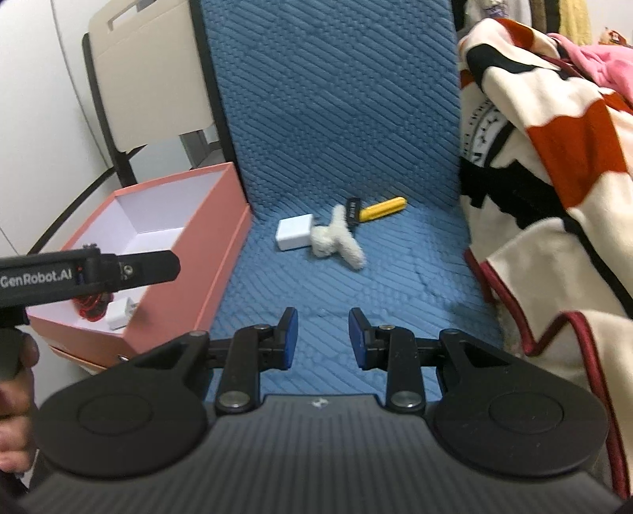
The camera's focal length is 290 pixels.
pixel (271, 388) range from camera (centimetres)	27.7
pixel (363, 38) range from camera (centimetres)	32.3
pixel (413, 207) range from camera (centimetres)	46.7
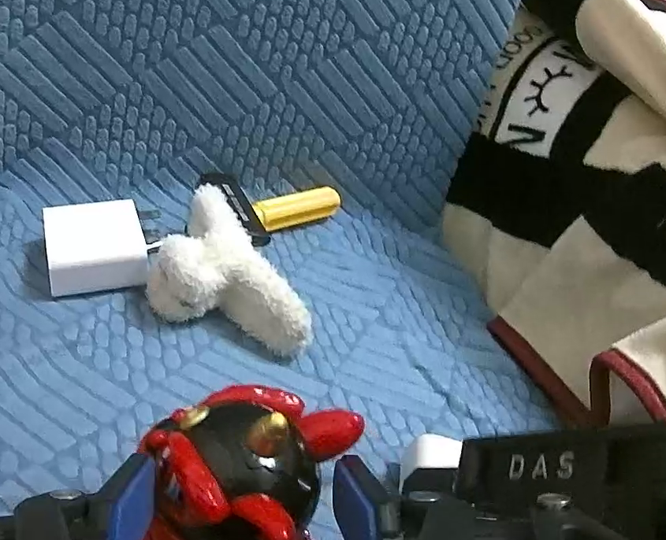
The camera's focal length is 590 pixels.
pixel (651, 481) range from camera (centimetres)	11.3
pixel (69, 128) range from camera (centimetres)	32.8
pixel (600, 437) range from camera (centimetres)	12.8
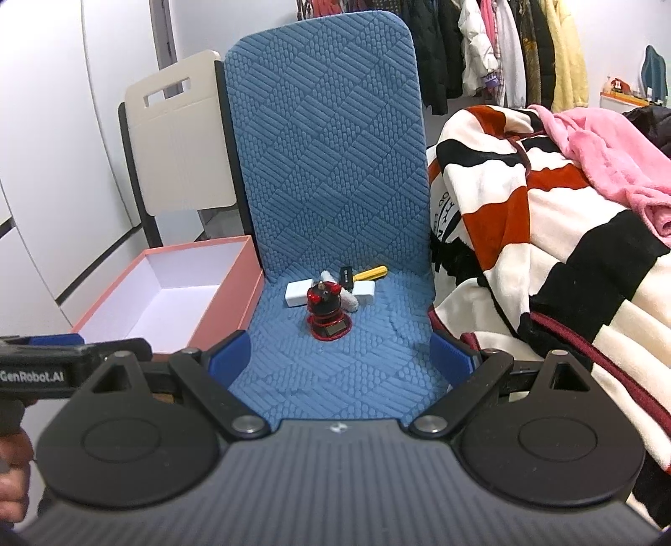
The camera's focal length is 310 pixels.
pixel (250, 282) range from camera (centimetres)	60.4
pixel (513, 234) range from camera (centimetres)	32.4
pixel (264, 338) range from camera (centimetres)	53.3
